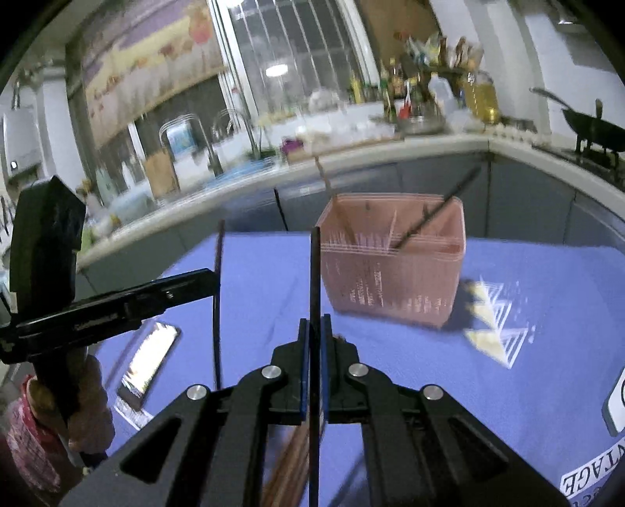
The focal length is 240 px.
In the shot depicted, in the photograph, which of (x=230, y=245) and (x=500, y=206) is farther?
(x=500, y=206)

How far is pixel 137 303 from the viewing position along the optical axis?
0.105 metres

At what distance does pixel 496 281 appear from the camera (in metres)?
0.274

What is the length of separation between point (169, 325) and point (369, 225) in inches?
14.43

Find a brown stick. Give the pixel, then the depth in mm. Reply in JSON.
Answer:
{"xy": [324, 176], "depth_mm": 665}

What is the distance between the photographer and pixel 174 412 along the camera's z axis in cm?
5.5

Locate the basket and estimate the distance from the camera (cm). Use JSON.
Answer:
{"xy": [395, 269], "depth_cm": 23.0}

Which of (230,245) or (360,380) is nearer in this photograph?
(360,380)

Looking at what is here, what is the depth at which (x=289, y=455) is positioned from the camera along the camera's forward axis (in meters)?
0.175

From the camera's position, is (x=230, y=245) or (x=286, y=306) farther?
(x=230, y=245)

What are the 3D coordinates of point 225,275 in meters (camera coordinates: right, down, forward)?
(-0.179, 0.017, 0.464)

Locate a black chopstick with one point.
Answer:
(313, 273)

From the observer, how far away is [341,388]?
77 mm

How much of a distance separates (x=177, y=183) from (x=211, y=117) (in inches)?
16.26

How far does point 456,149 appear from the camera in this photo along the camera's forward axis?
0.611 metres

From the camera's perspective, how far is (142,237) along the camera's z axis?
739 mm

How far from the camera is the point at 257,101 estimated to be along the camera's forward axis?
1083 millimetres

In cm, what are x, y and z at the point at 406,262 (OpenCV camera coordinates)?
(8.8, -0.4, 21.8)

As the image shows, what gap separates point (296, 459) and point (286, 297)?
23.6 centimetres

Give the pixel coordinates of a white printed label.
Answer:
[590,476]

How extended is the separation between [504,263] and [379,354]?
0.848 feet

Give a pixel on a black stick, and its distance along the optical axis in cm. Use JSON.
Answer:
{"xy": [437, 209], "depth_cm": 24.6}
